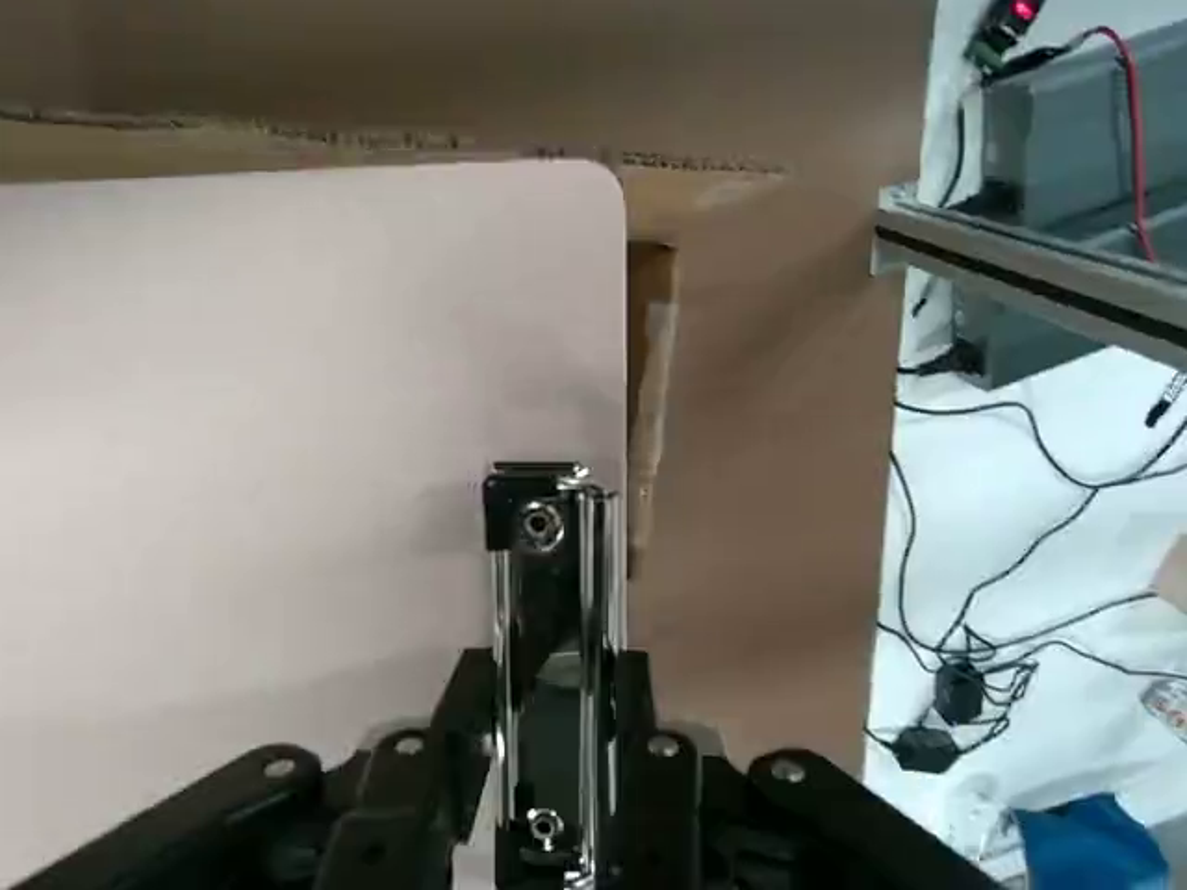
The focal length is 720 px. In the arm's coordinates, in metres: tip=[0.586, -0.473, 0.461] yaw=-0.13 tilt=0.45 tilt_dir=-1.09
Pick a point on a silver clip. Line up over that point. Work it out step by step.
Silver clip: pixel (542, 640)
Spot straight below the gripper: (558, 688)
Offset right in the picture: about -0.003 m
Offset up in the picture: about 0.018 m
Picture right, in the arm's axes = (cos(yaw), sin(yaw)) = (cos(-0.13), sin(-0.13)) = (0.992, -0.130)
Picture up, in the arm's axes = (-sin(yaw), cos(yaw)) = (0.130, 0.992)
Move = offset right * picture right + offset up * picture up = -0.003 * (0.992, -0.130) + 0.018 * (0.130, 0.992) = (-0.001, 0.018) m
New position = tip + move = (0.586, -0.473) + (-0.001, 0.018) = (0.585, -0.455) m
Length of the move = sqrt((-0.001)^2 + 0.018^2) = 0.018 m
Lined up before moving (within 0.02 m)? 0.018 < 0.02, so yes
